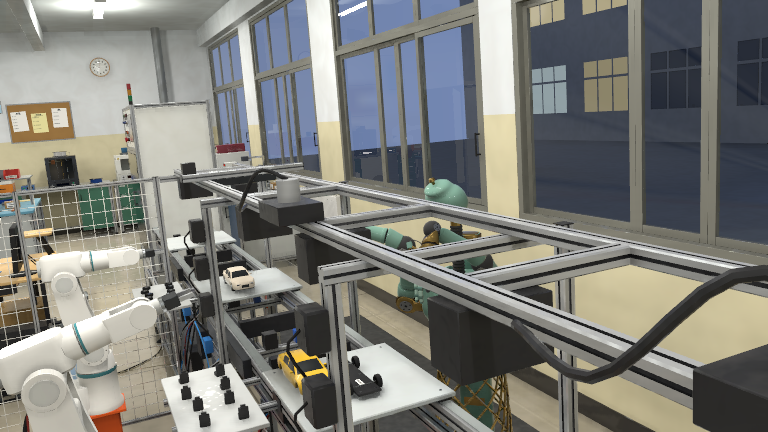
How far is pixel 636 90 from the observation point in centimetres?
273.0

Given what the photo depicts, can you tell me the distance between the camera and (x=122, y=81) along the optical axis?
10.40 metres

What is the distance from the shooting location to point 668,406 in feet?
9.03

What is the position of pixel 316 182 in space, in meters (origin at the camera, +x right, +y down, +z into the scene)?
(-0.232, -0.115, 2.197)

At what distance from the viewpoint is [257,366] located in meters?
2.03

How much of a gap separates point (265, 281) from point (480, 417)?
4.020 feet

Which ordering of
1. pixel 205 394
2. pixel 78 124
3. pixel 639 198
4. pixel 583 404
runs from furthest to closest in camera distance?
pixel 78 124 > pixel 583 404 > pixel 639 198 > pixel 205 394

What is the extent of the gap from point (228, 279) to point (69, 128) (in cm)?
858.7

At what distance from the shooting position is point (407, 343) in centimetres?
442.4

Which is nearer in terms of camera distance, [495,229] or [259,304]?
[495,229]

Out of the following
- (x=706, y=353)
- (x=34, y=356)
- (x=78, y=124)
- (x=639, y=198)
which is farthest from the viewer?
(x=78, y=124)

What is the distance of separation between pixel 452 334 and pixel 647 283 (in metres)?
2.22

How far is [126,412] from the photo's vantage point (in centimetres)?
367.4

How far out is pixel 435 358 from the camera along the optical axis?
0.87 m

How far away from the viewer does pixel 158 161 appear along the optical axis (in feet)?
16.39

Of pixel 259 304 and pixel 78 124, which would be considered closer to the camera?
pixel 259 304

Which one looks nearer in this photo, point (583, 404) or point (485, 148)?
point (583, 404)

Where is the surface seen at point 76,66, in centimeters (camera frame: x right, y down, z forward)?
(-485.4, -236.0, 1009.5)

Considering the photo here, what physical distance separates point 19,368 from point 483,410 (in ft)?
5.13

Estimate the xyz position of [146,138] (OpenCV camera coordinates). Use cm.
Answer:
(-183.4, -59.9, 493.9)

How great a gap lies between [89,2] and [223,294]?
6.53 metres

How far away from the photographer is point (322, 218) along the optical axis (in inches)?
53.38

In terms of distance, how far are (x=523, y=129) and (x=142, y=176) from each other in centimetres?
303.0
